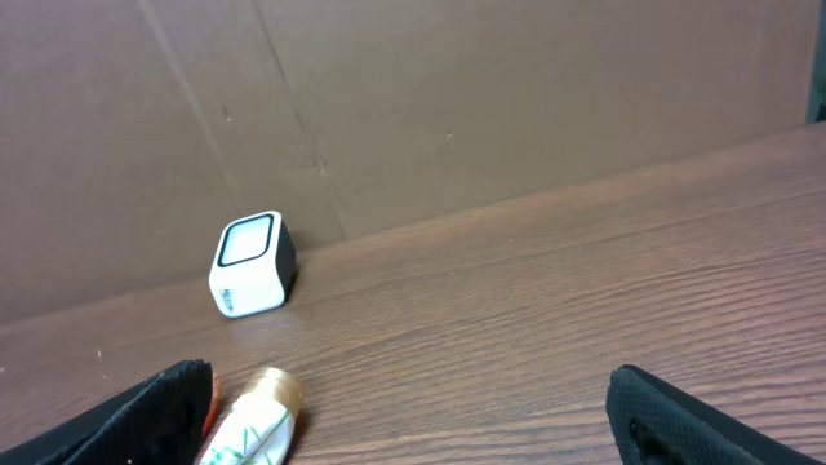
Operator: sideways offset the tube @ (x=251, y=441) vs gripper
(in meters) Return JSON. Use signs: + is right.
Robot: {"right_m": -0.109}
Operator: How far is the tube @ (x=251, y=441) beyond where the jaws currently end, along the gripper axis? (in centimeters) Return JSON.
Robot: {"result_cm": 12.7}
